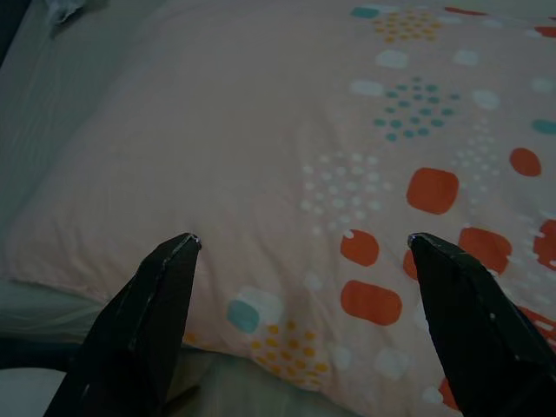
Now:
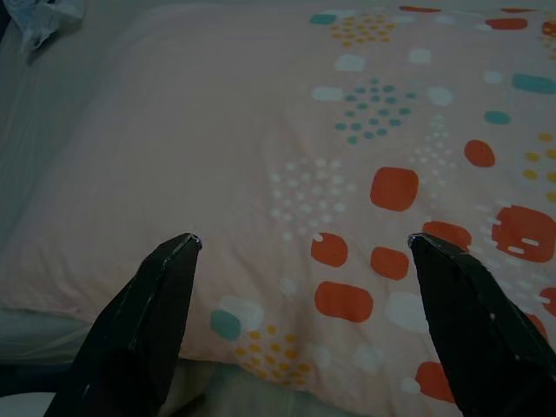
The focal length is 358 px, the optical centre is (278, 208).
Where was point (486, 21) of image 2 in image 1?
[535, 28]
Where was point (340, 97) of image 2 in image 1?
[380, 93]
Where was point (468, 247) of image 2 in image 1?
[508, 257]
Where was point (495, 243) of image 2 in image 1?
[536, 256]
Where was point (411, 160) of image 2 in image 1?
[452, 163]
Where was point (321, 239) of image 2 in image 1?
[351, 236]
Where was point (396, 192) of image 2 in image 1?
[434, 194]
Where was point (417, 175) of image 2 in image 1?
[457, 179]
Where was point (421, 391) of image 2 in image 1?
[444, 402]
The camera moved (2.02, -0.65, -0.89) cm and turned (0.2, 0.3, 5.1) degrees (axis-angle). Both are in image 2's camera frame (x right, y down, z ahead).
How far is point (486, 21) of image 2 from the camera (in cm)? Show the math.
Same point in image 1: (535, 28)
Lens distortion: small
Without the rotation = (535, 28) rotated by (-0.2, -0.3, -5.1) degrees = (515, 8)
Disparity in x = 515 - 486 = 29 px
Pixels from centre = 515 - 278 = 237 px
Depth = (focal length · move right - pixels from centre · move ahead) / disparity = (358 · 2.02 - 237 · (-0.89)) / 29 = (723.16 - (-210.93)) / 29 = 934.09 / 29 = 32.2 cm
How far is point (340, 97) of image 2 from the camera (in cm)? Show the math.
Same point in image 1: (380, 93)
Lens distortion: small
Without the rotation = (380, 93) rotated by (-0.2, -0.3, -5.1) degrees = (367, 86)
Disparity in x = 367 - 340 = 27 px
Pixels from centre = 367 - 278 = 89 px
Depth = (focal length · move right - pixels from centre · move ahead) / disparity = (358 · 2.02 - 89 · (-0.89)) / 27 = (723.16 - (-79.21)) / 27 = 802.37 / 27 = 29.7 cm
